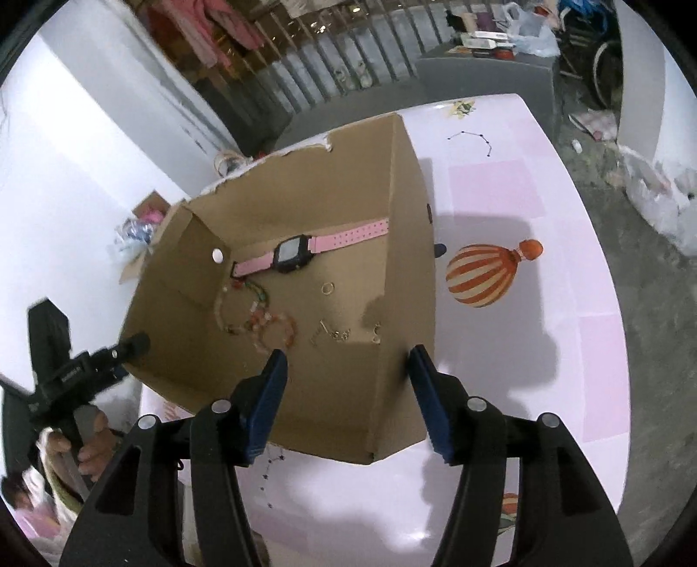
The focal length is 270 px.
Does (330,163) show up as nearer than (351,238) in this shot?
Yes

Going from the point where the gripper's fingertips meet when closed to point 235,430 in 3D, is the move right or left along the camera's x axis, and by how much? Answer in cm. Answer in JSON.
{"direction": "left", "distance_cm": 3.2}

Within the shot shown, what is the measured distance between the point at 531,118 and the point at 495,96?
0.273 feet

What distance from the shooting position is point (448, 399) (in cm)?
7.2

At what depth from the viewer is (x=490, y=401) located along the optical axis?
14.3 cm

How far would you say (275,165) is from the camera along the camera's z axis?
0.213 meters

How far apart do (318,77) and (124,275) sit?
1878 millimetres

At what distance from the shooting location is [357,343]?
205 millimetres

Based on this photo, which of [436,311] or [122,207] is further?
[122,207]

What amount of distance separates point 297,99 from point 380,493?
2.364 metres

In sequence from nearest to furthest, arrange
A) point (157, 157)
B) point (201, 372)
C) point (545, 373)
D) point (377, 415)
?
point (377, 415)
point (545, 373)
point (201, 372)
point (157, 157)

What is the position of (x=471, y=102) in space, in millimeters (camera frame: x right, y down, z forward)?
(183, -271, 289)

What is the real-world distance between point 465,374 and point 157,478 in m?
0.173

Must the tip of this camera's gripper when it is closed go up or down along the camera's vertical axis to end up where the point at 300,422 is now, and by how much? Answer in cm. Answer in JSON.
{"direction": "down", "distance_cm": 6.6}

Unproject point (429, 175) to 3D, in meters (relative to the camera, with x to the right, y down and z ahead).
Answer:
(0.088, -0.120, 0.256)

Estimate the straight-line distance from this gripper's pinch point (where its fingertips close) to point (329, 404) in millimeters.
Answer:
80

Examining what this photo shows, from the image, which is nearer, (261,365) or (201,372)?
(261,365)

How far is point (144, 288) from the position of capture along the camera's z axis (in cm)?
22.5

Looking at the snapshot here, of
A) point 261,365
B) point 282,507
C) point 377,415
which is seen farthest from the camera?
point 261,365

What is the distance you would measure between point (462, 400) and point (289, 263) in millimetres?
217

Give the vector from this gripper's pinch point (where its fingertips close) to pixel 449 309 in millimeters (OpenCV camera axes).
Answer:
(75, -21, 56)

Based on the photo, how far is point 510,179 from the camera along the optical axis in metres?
0.211

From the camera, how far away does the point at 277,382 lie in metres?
0.089

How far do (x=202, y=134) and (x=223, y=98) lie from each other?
759mm

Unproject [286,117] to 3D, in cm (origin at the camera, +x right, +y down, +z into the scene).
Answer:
(-48.0, -139.7, 182.5)

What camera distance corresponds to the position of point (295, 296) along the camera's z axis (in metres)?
0.252

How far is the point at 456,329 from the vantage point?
0.580 ft
